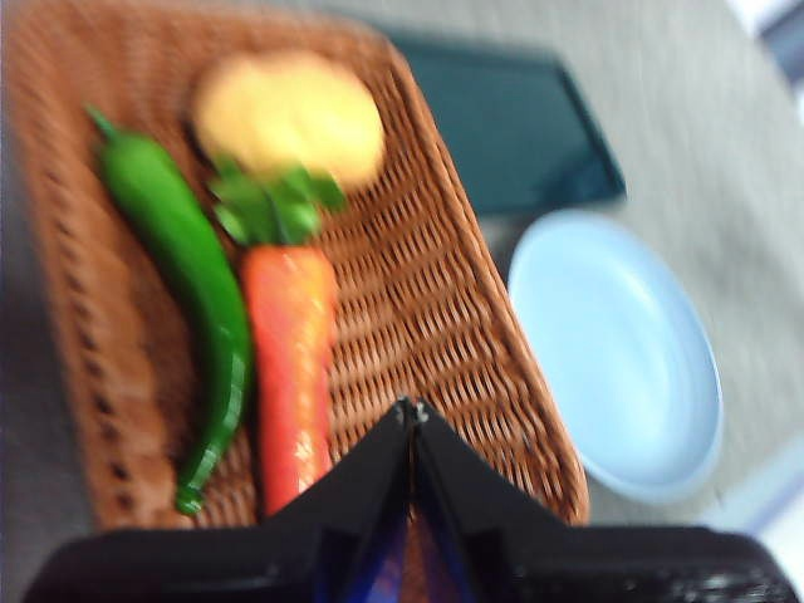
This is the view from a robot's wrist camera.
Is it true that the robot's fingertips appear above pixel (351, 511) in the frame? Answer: Yes.
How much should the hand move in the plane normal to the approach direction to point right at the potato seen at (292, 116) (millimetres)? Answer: left by 55 / up by 60
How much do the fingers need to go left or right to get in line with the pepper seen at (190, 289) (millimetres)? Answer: left by 93
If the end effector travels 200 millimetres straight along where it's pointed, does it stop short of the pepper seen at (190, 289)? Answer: No.
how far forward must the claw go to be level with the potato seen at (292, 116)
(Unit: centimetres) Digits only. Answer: 16.1
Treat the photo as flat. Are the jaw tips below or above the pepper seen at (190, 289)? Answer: Below.
